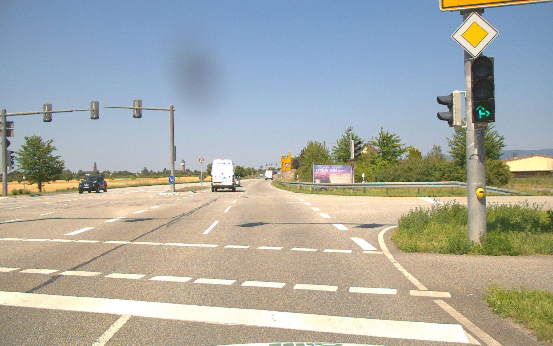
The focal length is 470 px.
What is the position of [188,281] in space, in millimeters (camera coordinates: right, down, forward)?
(-1290, 1482, 6488)

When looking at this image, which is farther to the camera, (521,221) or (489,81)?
(521,221)

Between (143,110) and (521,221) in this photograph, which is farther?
(143,110)

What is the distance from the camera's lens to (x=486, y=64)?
7.80 meters

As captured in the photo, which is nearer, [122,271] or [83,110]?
[122,271]

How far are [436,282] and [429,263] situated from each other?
1.18 meters

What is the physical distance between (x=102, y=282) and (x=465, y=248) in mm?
6163

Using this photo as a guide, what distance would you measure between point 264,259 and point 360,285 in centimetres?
216

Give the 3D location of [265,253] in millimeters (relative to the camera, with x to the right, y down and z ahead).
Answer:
(-287, 1454, 8479)

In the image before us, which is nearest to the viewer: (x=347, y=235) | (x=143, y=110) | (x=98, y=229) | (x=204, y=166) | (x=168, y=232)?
(x=347, y=235)

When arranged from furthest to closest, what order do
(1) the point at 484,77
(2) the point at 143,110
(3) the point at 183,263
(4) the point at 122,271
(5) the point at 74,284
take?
(2) the point at 143,110 > (1) the point at 484,77 > (3) the point at 183,263 > (4) the point at 122,271 > (5) the point at 74,284

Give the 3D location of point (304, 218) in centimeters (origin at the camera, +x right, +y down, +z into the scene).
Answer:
(75, 147, 1497)

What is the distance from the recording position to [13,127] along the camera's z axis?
3656cm

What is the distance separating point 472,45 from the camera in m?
8.64

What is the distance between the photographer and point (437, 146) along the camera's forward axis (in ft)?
178

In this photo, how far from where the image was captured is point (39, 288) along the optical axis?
613cm

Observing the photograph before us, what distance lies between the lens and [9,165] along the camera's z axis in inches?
1438

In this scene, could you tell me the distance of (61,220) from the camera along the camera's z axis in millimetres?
14937

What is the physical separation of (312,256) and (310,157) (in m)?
66.9

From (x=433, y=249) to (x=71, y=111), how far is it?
1355 inches

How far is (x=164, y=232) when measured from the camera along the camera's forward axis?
11.6m

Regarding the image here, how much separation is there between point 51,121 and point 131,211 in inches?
897

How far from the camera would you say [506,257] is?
26.2 feet
